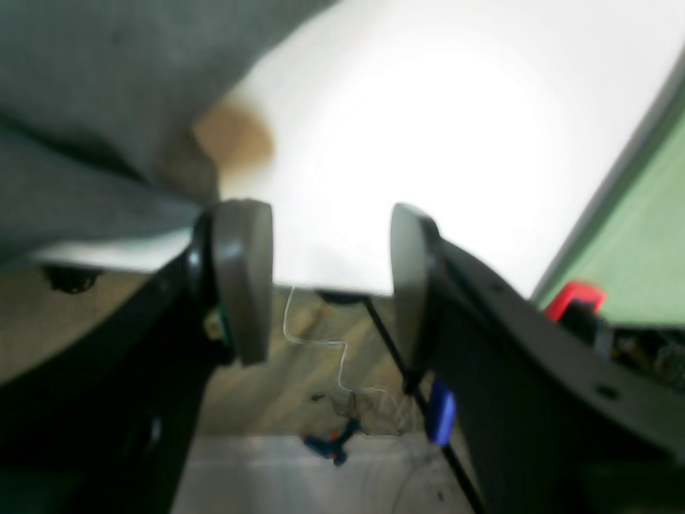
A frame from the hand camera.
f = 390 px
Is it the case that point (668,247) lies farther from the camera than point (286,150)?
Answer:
yes
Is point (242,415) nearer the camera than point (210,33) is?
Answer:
no
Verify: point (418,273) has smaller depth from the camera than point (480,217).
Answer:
yes
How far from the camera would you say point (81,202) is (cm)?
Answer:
12.1 cm
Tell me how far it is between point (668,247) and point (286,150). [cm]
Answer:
21.7 cm
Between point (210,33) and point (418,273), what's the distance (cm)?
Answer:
8.9 cm
